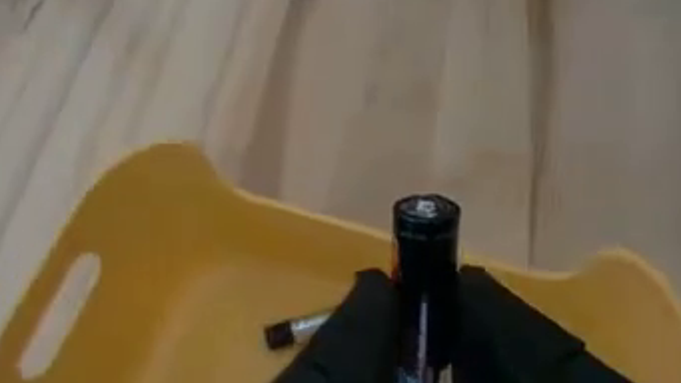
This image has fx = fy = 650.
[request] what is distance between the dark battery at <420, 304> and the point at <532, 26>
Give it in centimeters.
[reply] ~27.3 cm
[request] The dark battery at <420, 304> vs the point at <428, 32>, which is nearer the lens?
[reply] the dark battery at <420, 304>
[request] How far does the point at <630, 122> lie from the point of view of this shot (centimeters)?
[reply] ~29.7 cm
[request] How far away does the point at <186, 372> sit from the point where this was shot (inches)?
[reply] ~10.6 in
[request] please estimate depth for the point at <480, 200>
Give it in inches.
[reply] ~11.4 in
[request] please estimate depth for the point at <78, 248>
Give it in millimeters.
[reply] ~229 mm
